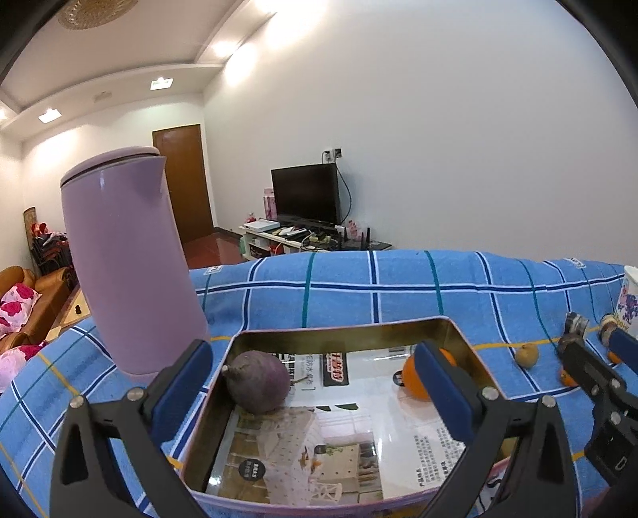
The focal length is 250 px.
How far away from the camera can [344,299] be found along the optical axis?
27.1 centimetres

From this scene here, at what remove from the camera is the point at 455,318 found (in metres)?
0.239

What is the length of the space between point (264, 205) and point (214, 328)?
2.293 meters

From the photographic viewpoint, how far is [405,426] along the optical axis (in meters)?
0.148

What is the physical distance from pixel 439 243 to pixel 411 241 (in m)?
0.187

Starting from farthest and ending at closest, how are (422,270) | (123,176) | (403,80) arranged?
(403,80) > (422,270) > (123,176)

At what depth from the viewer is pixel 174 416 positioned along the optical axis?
0.065 metres

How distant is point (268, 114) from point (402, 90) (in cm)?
148.0

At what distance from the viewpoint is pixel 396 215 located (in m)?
1.429

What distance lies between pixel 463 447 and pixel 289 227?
2.012 metres

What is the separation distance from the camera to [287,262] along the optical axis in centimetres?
31.9

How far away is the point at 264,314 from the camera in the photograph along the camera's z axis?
27.9 centimetres

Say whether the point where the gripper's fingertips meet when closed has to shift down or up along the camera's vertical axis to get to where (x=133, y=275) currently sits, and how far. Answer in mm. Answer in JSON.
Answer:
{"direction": "up", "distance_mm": 33}

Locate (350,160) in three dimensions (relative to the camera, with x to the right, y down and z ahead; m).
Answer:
(0.263, -0.780, 1.551)

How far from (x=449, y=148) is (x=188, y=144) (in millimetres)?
3980

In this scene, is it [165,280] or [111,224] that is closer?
[111,224]

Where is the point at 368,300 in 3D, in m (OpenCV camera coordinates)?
(0.062, 0.031, 0.267)

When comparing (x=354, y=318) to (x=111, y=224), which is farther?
(x=354, y=318)

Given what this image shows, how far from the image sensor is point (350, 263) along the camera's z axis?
0.301 m

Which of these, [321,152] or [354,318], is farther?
[321,152]

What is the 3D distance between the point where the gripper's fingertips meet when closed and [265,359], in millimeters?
61

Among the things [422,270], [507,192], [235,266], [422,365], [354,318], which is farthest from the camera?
[507,192]

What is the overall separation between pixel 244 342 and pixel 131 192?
0.165 meters

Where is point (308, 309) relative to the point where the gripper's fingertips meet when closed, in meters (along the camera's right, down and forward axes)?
(-0.005, 0.006, 0.139)

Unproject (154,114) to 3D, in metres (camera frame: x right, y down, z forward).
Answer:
(-2.630, -2.633, 2.784)

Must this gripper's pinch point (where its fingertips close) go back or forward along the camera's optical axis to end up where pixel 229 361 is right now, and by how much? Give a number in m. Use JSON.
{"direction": "forward", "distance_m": 0.046}

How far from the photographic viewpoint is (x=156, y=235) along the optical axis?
189 millimetres
